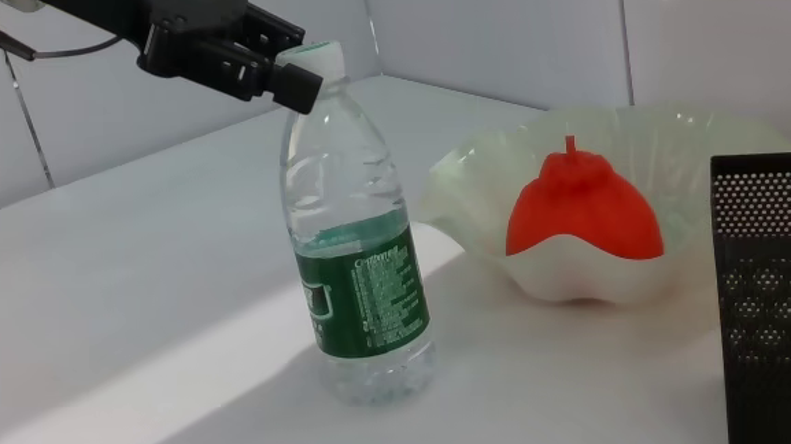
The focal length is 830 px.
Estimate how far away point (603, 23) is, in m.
0.681
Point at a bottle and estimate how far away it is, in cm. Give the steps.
Location: (344, 207)
Opposite edges: (307, 47), (389, 401)
Size in the image = sqrt((389 - 307)**2 + (401 - 47)**2) = 363 px
True size ~ 17.9 cm
Depth = focal length * true size / size in the image = 830 * 17.9 / 363 = 40.9 cm
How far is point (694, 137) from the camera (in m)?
0.546
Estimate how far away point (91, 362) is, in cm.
51.4
